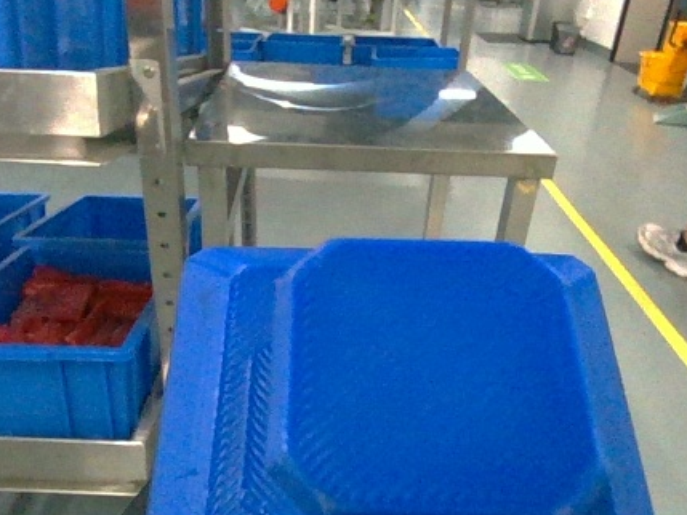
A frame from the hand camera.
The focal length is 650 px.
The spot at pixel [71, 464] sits 96.3 centimeters from the camera.
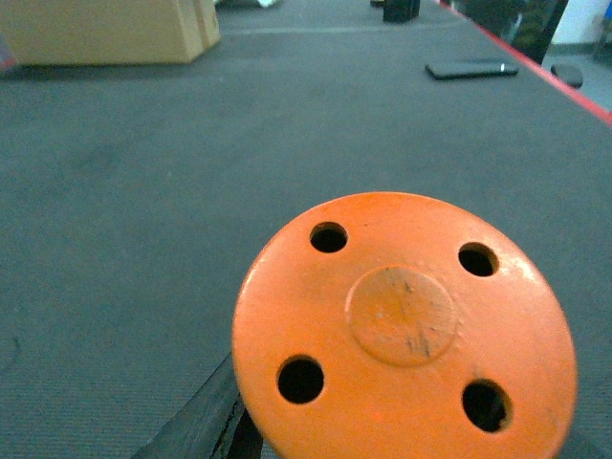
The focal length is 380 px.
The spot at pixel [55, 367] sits 27.7 centimeters from the camera.
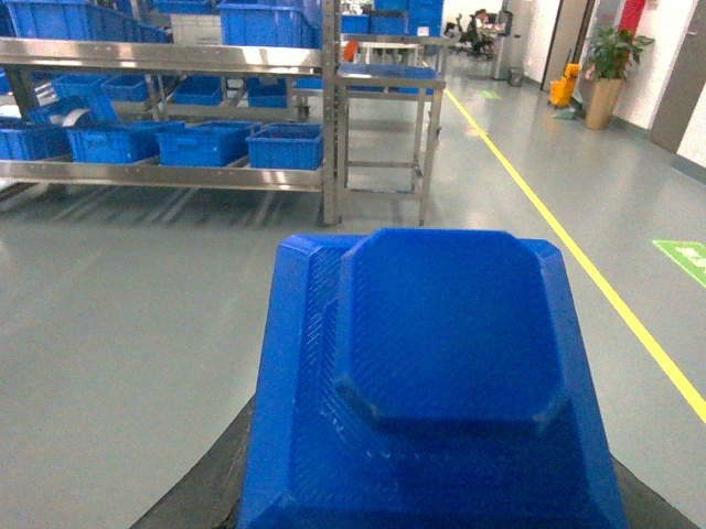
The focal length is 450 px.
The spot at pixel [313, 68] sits 196.7 centimeters from the camera.
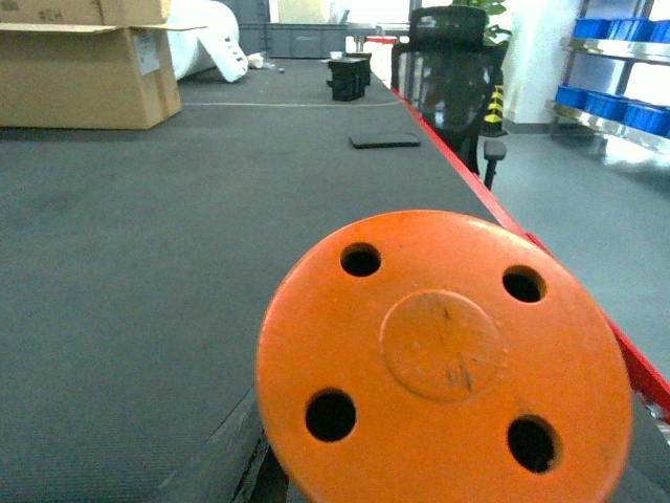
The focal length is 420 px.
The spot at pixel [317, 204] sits 73.1 centimeters from the camera.
